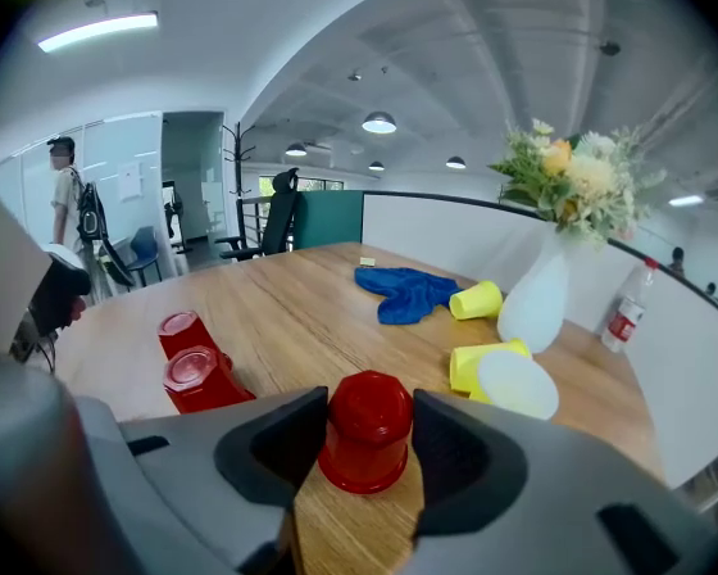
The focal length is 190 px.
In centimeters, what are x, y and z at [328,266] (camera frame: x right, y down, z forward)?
(-8.5, -6.0, 54.1)

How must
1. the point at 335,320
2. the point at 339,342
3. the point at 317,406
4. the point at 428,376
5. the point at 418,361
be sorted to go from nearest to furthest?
the point at 317,406, the point at 428,376, the point at 418,361, the point at 339,342, the point at 335,320

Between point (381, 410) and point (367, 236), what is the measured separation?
76.8cm

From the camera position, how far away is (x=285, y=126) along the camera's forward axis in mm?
3778

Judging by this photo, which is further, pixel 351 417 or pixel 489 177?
pixel 489 177

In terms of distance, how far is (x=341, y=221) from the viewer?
0.93 metres

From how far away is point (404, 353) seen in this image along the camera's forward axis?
24.9 cm

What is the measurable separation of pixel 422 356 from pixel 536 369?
0.468 ft

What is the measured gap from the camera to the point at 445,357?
243 mm

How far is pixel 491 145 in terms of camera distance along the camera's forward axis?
3628 mm

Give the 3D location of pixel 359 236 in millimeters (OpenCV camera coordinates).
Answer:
(2, -224, 841)

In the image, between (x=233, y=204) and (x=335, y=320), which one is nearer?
(x=335, y=320)

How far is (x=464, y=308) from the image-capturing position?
0.30m

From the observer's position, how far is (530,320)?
22.5 cm

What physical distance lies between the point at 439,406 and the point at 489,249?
53.5 cm

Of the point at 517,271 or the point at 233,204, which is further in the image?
the point at 233,204

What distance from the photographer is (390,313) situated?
33.0cm

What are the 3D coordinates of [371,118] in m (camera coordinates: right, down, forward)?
(0.145, -2.412, 2.283)

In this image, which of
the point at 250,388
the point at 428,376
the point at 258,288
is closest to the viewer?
the point at 250,388

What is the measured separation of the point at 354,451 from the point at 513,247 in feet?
1.83

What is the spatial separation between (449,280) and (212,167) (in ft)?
12.43

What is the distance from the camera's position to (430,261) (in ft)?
2.02

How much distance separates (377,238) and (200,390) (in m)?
0.74
